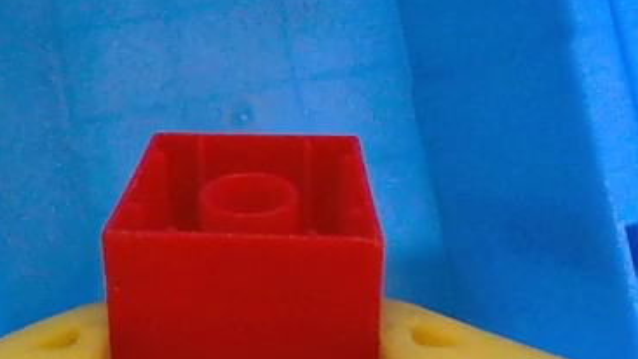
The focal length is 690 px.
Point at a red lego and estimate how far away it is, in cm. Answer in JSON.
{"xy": [244, 342], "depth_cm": 7.7}
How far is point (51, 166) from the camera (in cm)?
21.2
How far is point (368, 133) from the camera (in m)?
0.25
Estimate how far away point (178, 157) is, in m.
0.10
